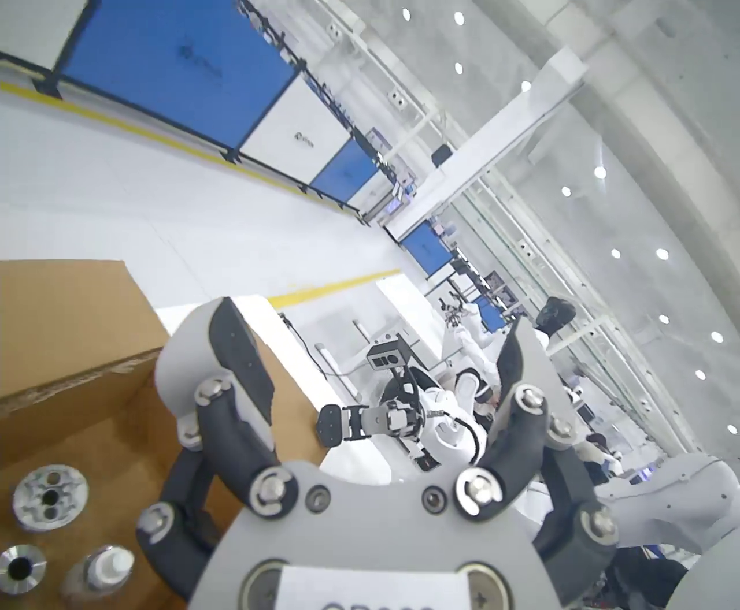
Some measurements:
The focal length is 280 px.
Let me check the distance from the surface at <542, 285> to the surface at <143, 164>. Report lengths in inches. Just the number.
274.9

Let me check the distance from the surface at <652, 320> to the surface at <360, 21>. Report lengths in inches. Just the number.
327.1

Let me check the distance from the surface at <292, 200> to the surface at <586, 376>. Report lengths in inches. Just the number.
279.6

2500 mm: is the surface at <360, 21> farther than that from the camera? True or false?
true

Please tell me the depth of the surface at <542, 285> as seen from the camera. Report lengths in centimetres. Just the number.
623.1

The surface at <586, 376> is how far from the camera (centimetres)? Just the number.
615.5

